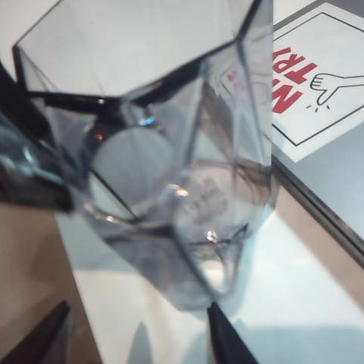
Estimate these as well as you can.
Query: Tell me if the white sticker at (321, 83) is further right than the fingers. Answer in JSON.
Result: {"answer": true}
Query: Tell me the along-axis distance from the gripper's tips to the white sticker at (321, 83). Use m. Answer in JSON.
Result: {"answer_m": 0.116}
